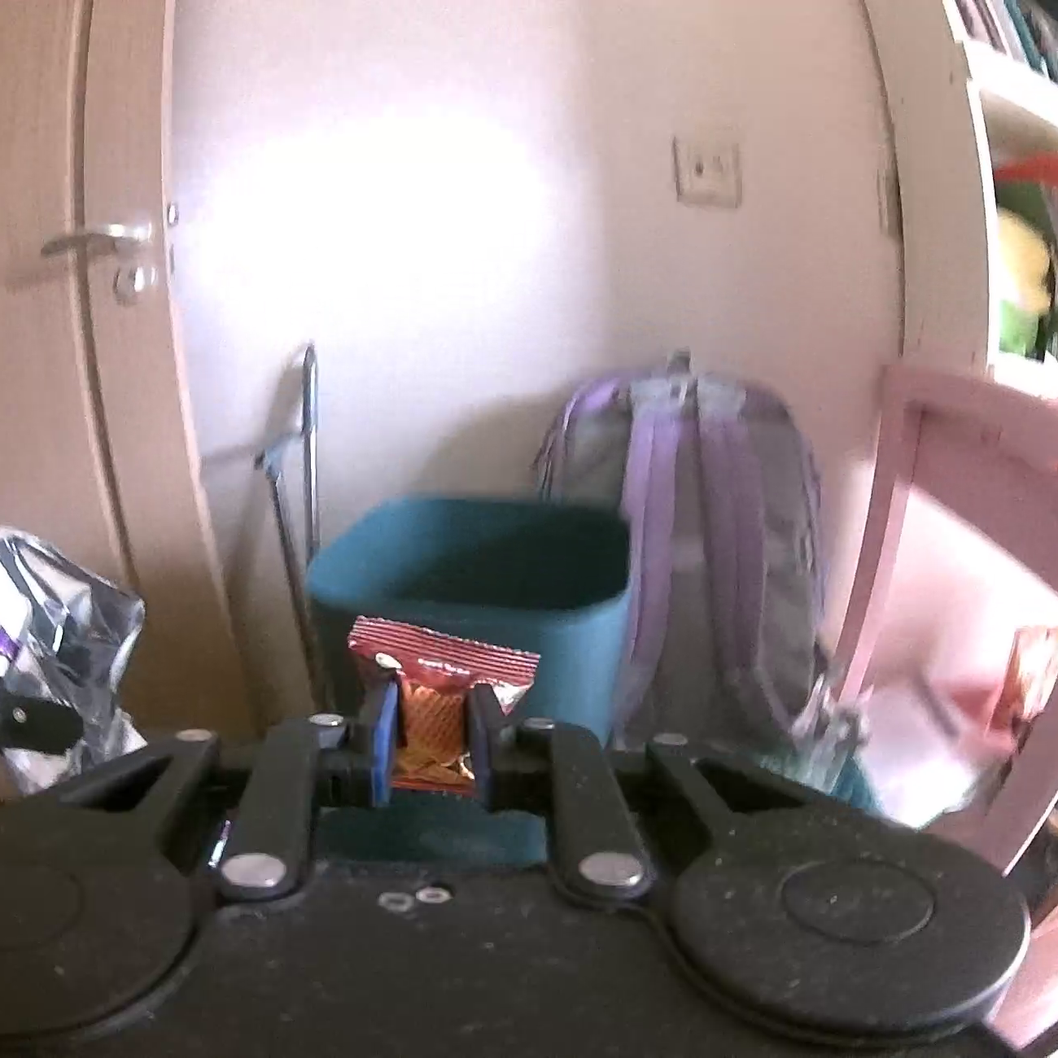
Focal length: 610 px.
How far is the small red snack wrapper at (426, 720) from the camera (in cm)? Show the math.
Real size ≈ 3.6 cm
Edge pixels: (411, 788), (447, 635)
Size in pixels = √((447 - 411)² + (788 - 635)²) = 157 px
Depth = focal length · real size / size in pixels = 610 · 3.6 / 157 = 14.0 cm
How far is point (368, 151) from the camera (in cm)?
64.9
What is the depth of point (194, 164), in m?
0.678
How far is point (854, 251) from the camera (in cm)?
57.1
